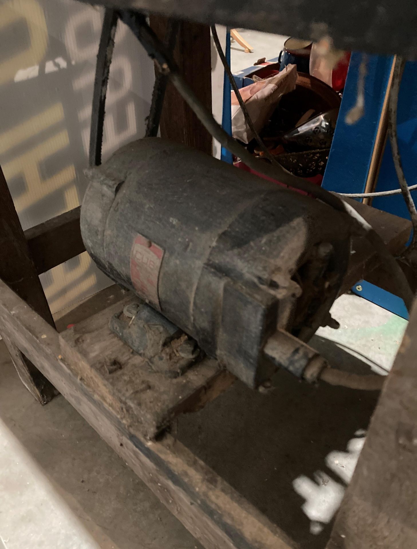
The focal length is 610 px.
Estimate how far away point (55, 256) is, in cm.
88.0
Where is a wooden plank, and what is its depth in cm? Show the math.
Position in the image: (137, 375)
Opposite edges: (61, 336), (201, 407)
Span in pixels = √((201 − 61)² + (407 − 336)²) = 157 px
True span ≈ 15.9 cm
Distance = focal length × true span ÷ span in pixels = 610 × 15.9 ÷ 157 = 61.8 cm
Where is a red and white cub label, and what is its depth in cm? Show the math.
Position in the image: (145, 268)
Opposite edges: (140, 234), (152, 304)
Span in pixels = √((152 − 140)² + (304 − 234)²) = 71 px
True span ≈ 7.1 cm
Distance = focal length × true span ÷ span in pixels = 610 × 7.1 ÷ 71 = 61.0 cm
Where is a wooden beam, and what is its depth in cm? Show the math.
Position in the image: (194, 77)
Opposite edges: (187, 21), (189, 145)
Span in pixels = √((189 − 187)² + (145 − 21)²) = 124 px
True span ≈ 17.4 cm
Distance = focal length × true span ÷ span in pixels = 610 × 17.4 ÷ 124 = 85.6 cm
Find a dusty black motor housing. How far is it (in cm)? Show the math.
Position in the image: (215, 250)
Opposite edges: (87, 175), (327, 311)
Span in pixels = √((327 − 87)² + (311 − 175)²) = 276 px
True span ≈ 26.2 cm
Distance = focal length × true span ÷ span in pixels = 610 × 26.2 ÷ 276 = 57.9 cm
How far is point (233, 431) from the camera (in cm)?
91.7
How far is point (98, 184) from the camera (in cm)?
65.8
